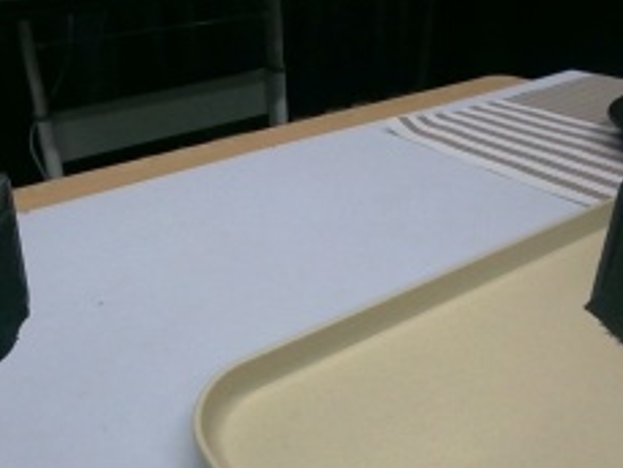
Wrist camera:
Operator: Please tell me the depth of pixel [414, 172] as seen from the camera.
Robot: Estimated at 438 millimeters.
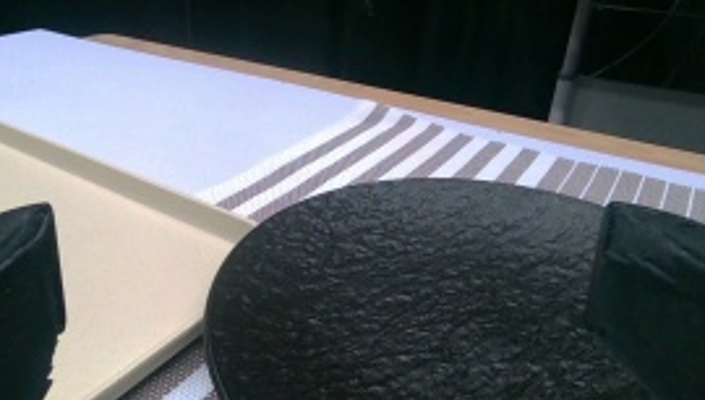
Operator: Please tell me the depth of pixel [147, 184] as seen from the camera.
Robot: Estimated at 301 millimeters.
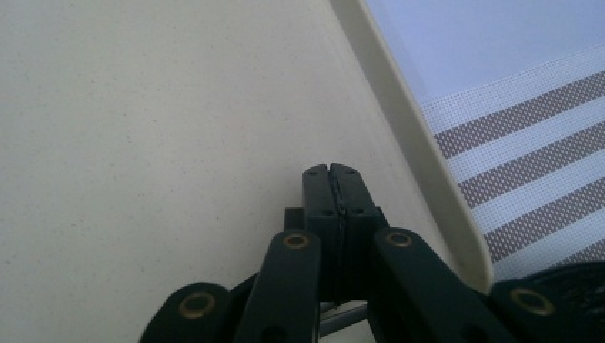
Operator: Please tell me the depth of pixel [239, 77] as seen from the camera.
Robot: Estimated at 128 millimeters.
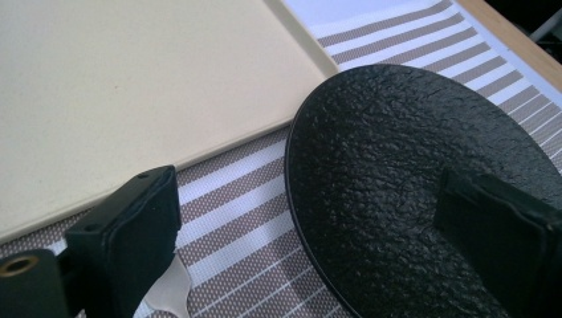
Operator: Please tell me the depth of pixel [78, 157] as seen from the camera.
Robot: Estimated at 172 millimeters.
